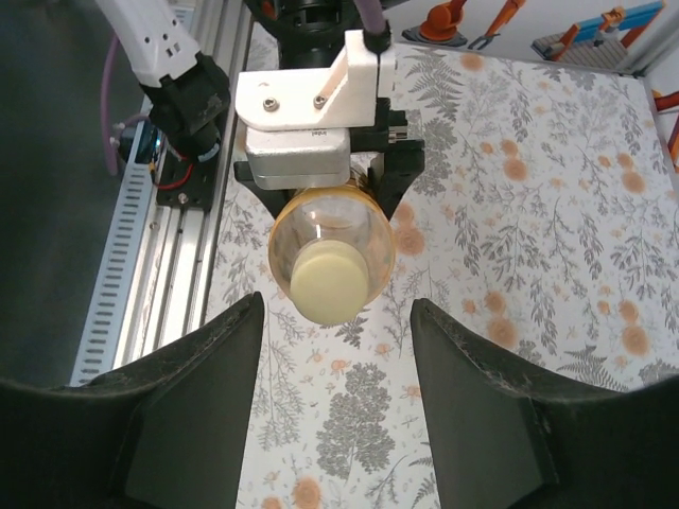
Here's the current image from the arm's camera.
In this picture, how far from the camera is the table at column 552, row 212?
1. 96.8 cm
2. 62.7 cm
2.
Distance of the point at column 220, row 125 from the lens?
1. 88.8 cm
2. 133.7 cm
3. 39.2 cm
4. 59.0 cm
4.
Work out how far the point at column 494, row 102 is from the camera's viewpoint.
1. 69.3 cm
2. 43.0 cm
1.
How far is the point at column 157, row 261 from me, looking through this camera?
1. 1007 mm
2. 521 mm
2.
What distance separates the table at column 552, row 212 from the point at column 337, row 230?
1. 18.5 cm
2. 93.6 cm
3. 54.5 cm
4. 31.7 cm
3.
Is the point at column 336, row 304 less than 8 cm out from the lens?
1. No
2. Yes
1.
